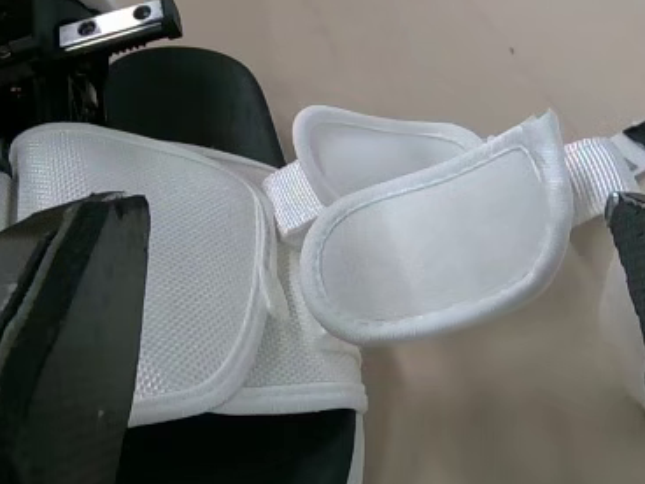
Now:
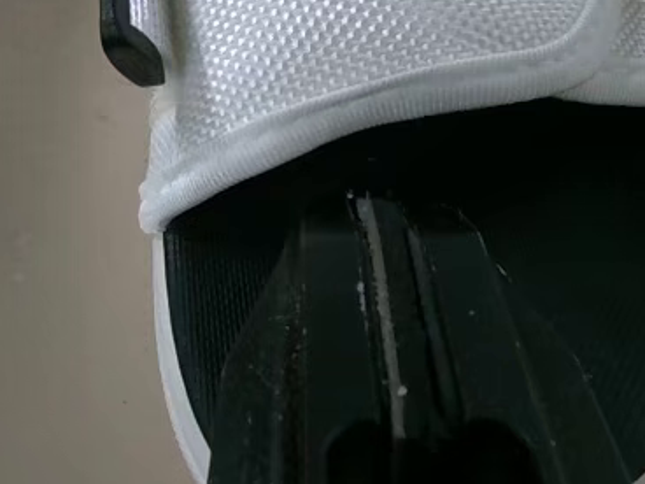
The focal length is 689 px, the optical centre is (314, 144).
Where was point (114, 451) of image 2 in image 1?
out of view
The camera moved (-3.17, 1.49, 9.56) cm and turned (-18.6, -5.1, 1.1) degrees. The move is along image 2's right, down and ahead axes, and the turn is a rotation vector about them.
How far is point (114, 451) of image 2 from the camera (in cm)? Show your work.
In image 1: out of view, so can't triangulate
Estimated depth ≈ 9.5 cm
